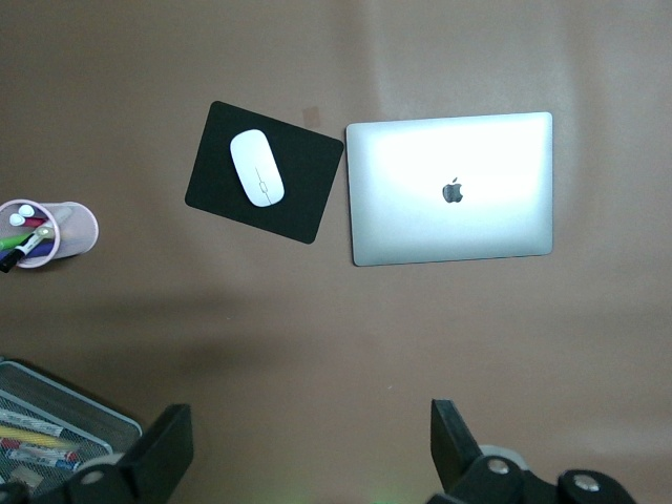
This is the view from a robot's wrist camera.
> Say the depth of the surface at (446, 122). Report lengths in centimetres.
58.9
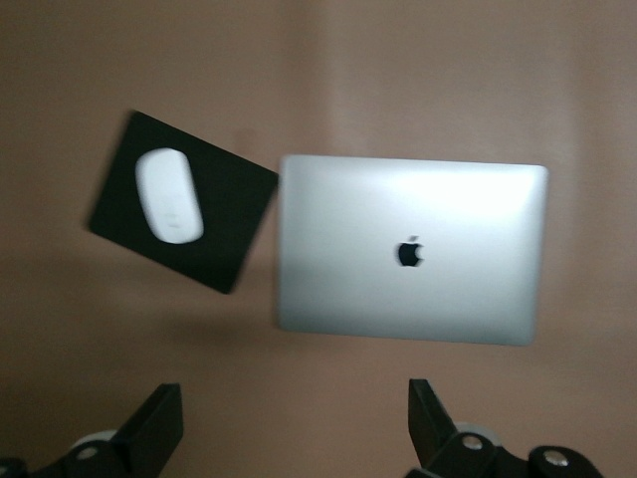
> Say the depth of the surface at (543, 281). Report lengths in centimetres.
44.7
